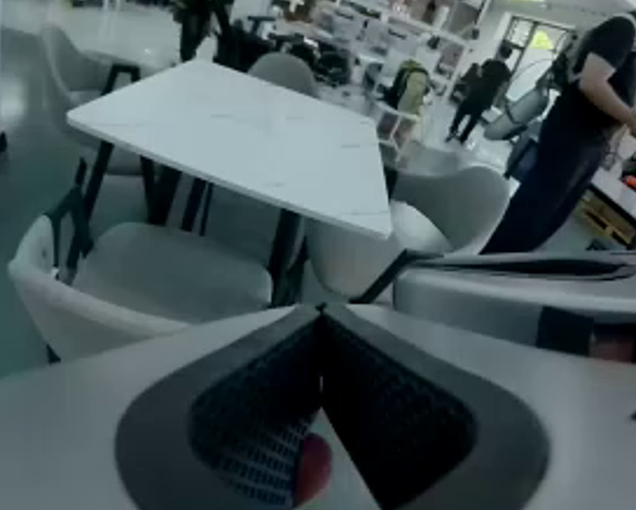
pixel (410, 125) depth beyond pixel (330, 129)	73 in
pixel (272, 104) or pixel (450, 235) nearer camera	pixel (272, 104)
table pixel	(239, 141)
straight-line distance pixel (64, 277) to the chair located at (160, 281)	26 in
